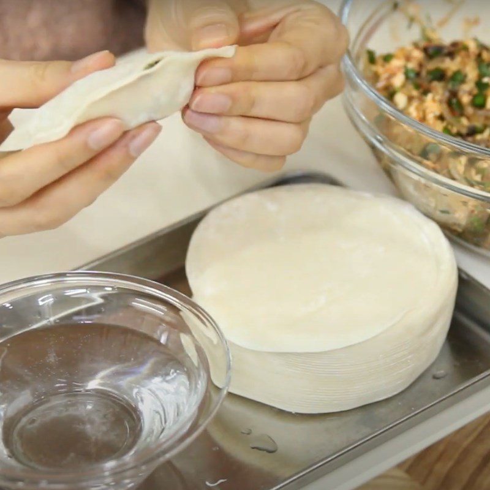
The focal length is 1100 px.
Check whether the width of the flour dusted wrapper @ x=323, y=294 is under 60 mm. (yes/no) no
